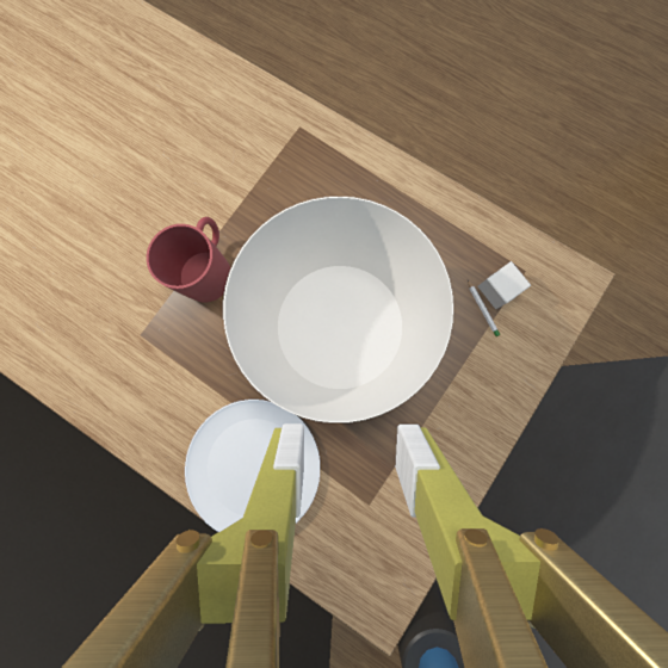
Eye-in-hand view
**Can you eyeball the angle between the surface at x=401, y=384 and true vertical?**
12 degrees

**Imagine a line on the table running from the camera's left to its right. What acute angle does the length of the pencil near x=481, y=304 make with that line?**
64 degrees

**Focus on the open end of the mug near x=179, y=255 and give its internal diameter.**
79 mm

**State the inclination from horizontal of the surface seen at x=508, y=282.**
0 degrees

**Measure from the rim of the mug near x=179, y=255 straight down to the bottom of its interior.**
93 mm

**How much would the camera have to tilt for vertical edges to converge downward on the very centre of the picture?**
8 degrees

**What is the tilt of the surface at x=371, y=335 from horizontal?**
0 degrees

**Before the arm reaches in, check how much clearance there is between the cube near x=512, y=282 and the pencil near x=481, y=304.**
6 mm

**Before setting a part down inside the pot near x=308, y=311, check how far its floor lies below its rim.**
150 mm

